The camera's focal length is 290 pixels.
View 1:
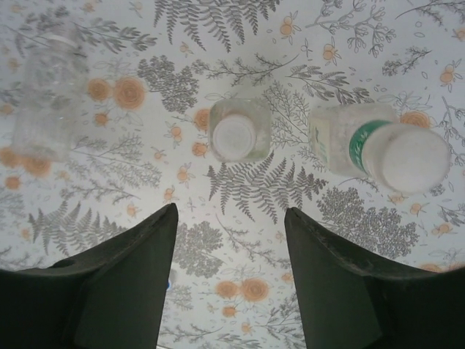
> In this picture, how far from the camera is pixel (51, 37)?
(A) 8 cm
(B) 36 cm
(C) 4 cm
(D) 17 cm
(B) 36 cm
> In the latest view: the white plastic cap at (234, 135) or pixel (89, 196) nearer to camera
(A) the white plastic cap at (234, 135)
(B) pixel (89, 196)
(A) the white plastic cap at (234, 135)
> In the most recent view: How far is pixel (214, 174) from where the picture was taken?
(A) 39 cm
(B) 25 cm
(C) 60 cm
(A) 39 cm
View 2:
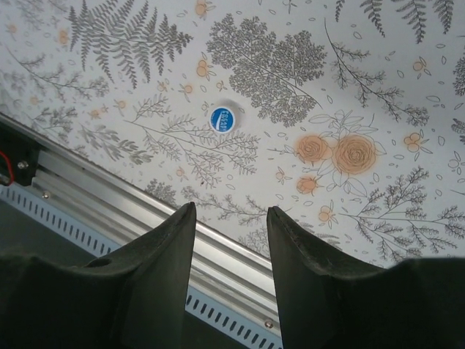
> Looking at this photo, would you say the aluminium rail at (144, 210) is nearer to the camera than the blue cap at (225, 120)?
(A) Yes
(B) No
(B) No
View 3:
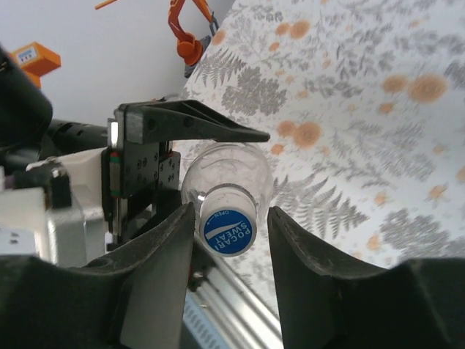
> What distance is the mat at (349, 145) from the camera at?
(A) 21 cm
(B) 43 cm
(B) 43 cm
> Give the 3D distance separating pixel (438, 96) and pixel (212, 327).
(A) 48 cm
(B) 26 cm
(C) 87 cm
(A) 48 cm
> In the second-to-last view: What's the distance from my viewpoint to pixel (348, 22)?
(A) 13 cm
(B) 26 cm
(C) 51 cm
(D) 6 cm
(B) 26 cm
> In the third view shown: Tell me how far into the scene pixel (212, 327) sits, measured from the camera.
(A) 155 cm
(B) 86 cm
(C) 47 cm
(C) 47 cm
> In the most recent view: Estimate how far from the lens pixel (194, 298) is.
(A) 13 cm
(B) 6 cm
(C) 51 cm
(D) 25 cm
(C) 51 cm
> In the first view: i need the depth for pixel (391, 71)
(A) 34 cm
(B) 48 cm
(A) 34 cm
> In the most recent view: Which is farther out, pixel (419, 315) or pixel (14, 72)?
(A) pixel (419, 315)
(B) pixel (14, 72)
(B) pixel (14, 72)
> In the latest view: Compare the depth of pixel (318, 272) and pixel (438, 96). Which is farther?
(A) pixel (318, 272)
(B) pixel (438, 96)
(B) pixel (438, 96)
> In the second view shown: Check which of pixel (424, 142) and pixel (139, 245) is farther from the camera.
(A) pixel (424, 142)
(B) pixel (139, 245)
(A) pixel (424, 142)
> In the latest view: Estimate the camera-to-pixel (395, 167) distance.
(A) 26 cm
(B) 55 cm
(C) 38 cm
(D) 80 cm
(C) 38 cm
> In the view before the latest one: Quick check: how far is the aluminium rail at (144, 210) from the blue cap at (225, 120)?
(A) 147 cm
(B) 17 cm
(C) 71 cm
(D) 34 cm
(B) 17 cm
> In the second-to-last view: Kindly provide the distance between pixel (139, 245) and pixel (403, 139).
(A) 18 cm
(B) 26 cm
(B) 26 cm
